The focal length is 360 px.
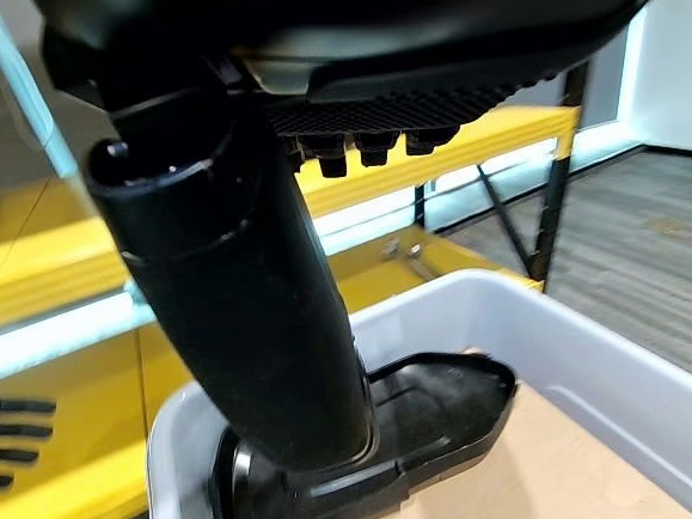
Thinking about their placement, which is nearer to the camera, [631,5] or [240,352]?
[631,5]

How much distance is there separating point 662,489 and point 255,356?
0.39m

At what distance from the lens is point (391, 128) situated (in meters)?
0.07

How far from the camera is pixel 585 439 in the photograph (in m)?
0.34

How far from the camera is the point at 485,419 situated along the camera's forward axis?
35.3 cm

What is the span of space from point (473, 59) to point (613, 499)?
1.291 feet

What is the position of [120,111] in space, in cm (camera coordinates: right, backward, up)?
(-3.1, -4.9, 2.0)

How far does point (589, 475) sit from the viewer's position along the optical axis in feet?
1.04

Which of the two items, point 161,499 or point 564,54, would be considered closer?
point 564,54

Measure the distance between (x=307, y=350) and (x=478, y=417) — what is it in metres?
0.34

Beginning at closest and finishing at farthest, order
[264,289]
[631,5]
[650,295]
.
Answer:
[631,5] → [264,289] → [650,295]

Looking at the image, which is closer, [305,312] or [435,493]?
[305,312]

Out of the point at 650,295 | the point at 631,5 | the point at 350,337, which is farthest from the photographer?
the point at 650,295

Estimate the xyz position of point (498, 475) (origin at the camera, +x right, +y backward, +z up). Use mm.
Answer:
(141, -333, -199)

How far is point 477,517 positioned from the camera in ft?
1.00

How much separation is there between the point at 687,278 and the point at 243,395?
5.154ft

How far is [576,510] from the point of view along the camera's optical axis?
29.9 centimetres

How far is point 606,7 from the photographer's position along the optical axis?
0.04 meters

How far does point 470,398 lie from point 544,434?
0.07 m

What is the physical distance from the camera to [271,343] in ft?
0.22

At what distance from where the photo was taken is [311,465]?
0.318ft

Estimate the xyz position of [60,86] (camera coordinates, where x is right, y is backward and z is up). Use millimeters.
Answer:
(-39, -49, 24)

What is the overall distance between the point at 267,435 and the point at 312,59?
3.11 inches
